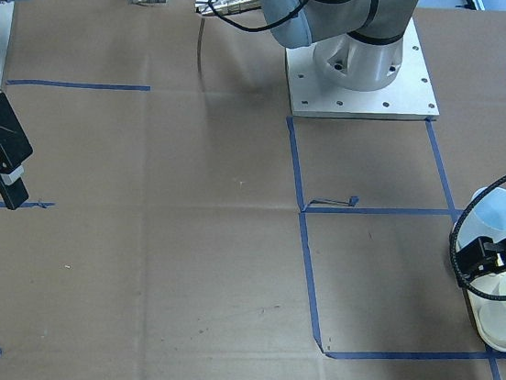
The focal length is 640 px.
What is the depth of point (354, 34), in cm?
103.3
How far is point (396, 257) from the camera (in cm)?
95.1
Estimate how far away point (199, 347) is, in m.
0.86
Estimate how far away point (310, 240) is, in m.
0.95
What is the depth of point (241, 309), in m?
0.90
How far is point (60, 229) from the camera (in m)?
0.95
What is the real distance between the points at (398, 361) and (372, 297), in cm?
9.7
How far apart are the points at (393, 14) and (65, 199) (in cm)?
57.6
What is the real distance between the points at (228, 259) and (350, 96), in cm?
38.4
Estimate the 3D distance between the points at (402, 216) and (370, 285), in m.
0.14
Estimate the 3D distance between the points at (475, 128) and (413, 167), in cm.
15.2
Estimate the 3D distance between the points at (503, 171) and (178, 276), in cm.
56.5
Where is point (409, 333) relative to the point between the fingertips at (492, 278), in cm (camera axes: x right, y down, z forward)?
-8.7, 7.9, 6.2
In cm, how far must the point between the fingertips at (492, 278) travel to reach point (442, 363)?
13.3
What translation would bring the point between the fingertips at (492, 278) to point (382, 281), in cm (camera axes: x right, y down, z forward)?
-11.3, 0.7, 10.2
